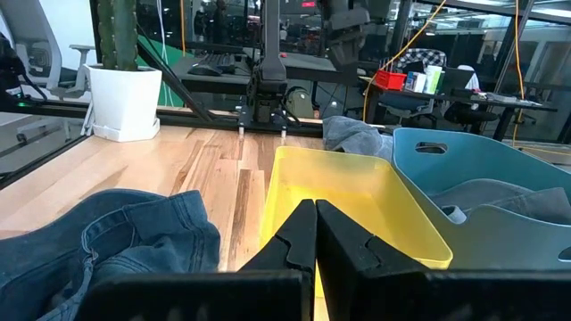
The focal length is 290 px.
Lining my fingers up with the yellow bin located at <348, 196> takes a sideways move of 9 centimetres to the right.
The yellow bin located at <348, 196> appears at a camera distance of 49 centimetres.
